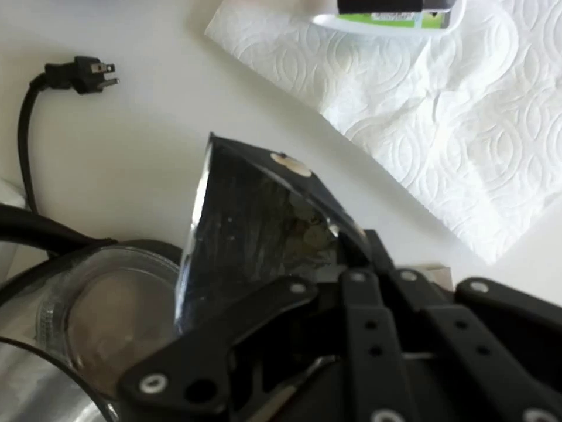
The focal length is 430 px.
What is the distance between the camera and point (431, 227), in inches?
From the lens, point (431, 227) is about 13.1 in away.
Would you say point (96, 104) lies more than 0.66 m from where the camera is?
No.
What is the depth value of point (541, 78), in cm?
Point (541, 78) has a depth from the camera of 29.8 cm.
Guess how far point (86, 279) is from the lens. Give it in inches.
From the lens, point (86, 279) is about 11.2 in away.
